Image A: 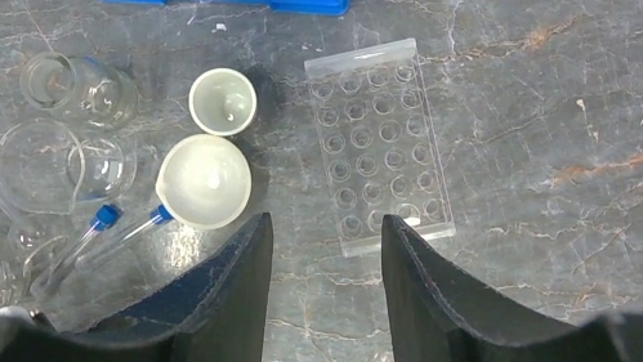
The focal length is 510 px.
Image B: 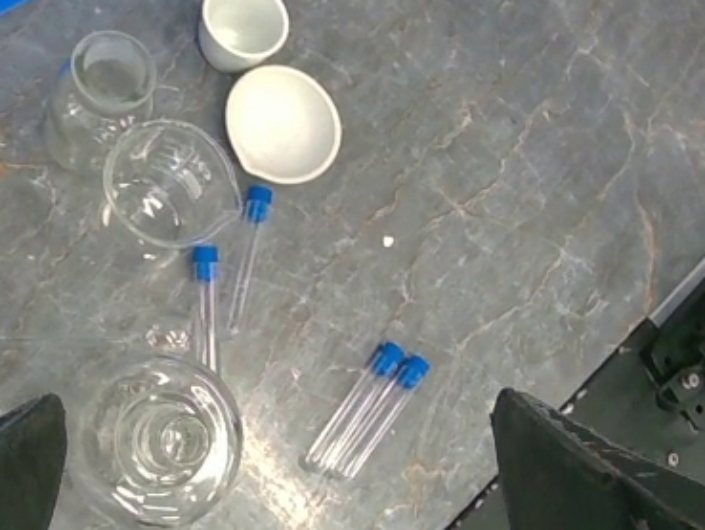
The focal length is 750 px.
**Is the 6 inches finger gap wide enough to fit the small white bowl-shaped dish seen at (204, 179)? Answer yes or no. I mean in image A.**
yes

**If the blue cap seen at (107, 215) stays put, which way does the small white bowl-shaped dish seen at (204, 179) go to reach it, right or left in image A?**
left

